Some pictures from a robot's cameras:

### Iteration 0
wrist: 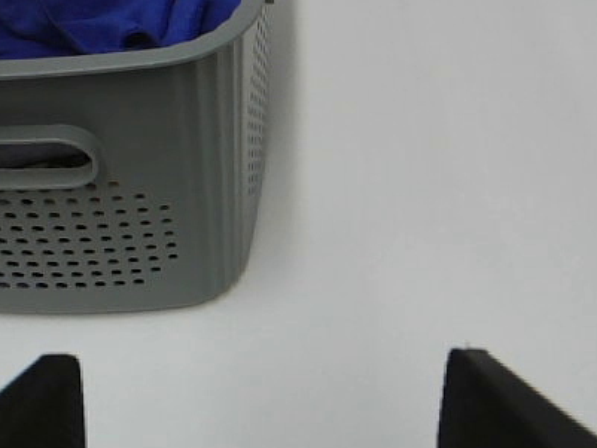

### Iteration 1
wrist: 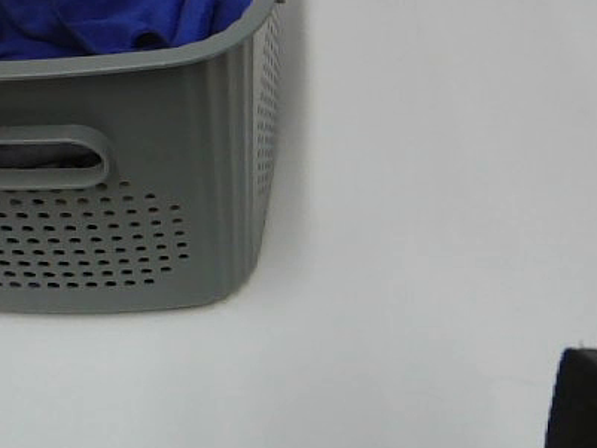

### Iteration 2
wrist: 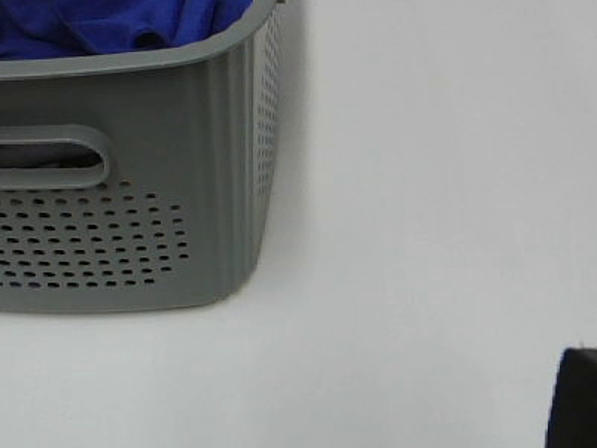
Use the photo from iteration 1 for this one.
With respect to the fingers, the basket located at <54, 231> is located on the left.

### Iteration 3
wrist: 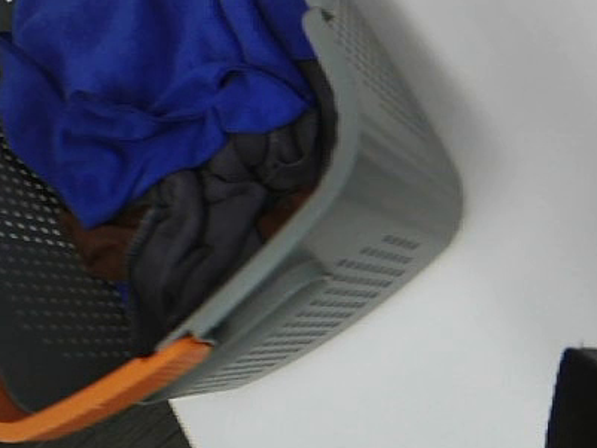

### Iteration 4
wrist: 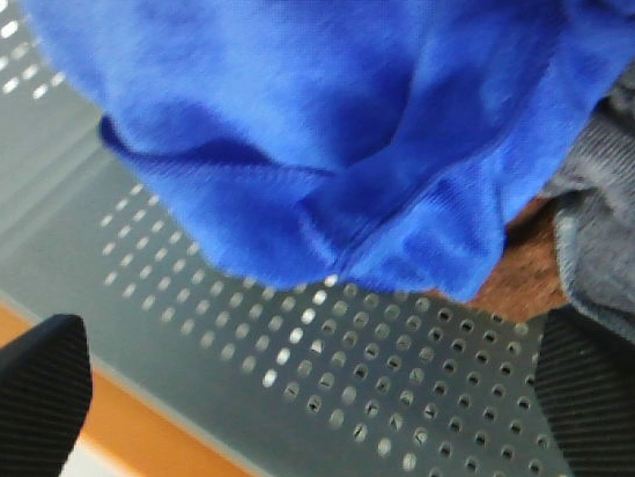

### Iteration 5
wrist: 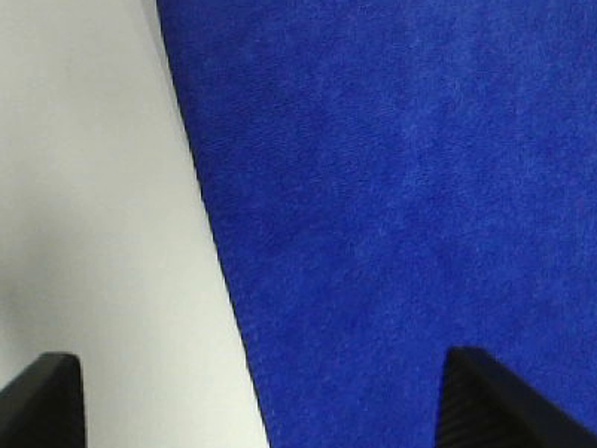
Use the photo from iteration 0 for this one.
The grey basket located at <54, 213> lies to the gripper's left.
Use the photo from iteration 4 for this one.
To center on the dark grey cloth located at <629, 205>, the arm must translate right.
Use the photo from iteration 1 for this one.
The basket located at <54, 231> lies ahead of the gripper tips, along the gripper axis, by 228 mm.
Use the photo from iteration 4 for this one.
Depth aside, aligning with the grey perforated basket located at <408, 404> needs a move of 39 mm right and 83 mm down.
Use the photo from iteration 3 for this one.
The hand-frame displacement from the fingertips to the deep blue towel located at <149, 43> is 69 mm left, 1 mm up and 412 mm forward.
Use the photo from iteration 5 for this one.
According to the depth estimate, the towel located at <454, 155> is 294 mm from the camera.
